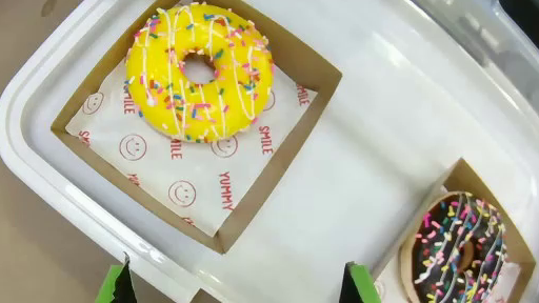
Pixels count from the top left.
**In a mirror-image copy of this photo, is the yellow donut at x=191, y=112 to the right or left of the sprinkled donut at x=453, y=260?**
right

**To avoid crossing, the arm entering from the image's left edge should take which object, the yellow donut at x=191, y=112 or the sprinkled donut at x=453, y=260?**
the yellow donut

